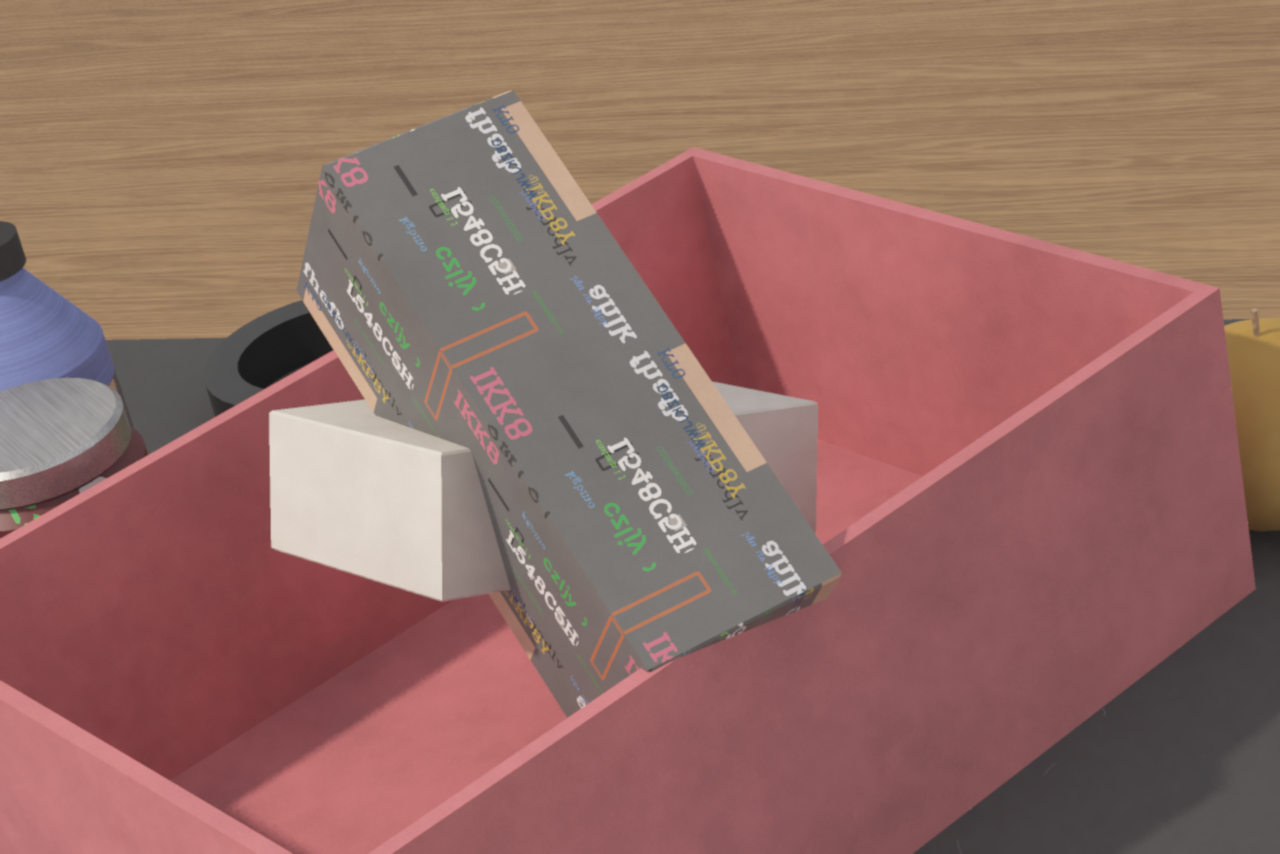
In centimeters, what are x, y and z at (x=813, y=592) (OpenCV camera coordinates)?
(5.2, 4.9, 91.3)

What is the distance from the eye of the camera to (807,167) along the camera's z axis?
294.6cm

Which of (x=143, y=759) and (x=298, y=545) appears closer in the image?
(x=298, y=545)

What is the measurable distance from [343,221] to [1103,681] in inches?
11.80

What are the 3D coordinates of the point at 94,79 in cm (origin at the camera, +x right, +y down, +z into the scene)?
(-62.8, -40.0, 354.2)

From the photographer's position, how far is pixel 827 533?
1160 mm

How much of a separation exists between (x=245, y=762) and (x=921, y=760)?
10.37 inches

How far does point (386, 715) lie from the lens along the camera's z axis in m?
1.11

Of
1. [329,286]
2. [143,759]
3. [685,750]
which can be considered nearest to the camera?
[685,750]

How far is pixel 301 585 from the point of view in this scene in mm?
1121

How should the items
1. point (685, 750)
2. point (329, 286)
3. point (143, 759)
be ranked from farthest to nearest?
point (143, 759)
point (329, 286)
point (685, 750)

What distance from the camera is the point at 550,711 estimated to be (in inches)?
43.02

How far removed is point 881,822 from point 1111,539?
4.96 inches

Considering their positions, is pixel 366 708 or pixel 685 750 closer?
pixel 685 750

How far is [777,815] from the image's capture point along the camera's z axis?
937 mm

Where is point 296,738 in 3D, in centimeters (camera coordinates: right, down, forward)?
(-12.4, 11.2, 111.0)

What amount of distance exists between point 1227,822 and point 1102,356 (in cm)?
15.4

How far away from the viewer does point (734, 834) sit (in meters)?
0.93

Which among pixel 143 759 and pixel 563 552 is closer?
pixel 563 552

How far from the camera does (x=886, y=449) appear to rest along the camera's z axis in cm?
119.3

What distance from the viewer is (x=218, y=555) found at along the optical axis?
3.583 ft

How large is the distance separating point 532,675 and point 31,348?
22.6 centimetres

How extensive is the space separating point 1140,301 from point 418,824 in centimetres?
34.1
